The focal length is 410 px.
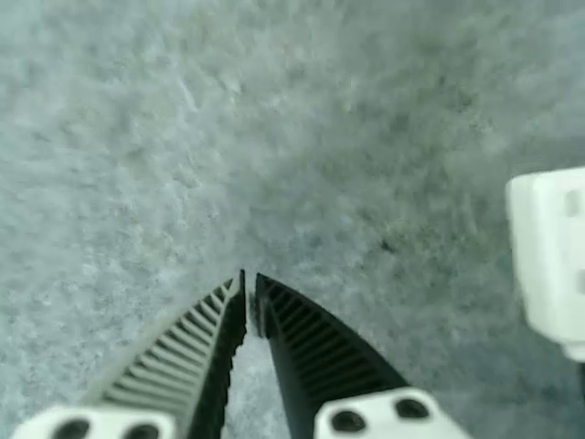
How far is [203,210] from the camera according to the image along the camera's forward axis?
0.452 ft

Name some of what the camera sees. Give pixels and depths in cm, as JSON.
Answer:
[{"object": "outlet socket", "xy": [548, 256], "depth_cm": 11.3}]

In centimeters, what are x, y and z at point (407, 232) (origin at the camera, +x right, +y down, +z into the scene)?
(3.8, 0.4, 13.3)

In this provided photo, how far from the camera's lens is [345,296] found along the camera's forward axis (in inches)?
5.37

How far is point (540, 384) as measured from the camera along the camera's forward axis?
0.442 feet

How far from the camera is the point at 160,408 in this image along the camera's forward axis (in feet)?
0.249

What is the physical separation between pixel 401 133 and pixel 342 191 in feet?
0.085

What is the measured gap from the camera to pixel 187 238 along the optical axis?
0.139 metres

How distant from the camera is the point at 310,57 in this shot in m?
0.132

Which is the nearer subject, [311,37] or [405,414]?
[405,414]

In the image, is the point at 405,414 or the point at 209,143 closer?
the point at 405,414

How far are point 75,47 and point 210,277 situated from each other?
89mm

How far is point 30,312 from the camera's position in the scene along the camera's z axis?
0.144m

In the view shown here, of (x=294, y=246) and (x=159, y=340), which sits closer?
(x=159, y=340)

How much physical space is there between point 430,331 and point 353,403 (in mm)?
71

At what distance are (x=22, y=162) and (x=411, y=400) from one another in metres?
0.141

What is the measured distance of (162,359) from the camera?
88mm

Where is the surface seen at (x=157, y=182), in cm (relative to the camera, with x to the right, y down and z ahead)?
(-4.4, -1.2, 13.8)
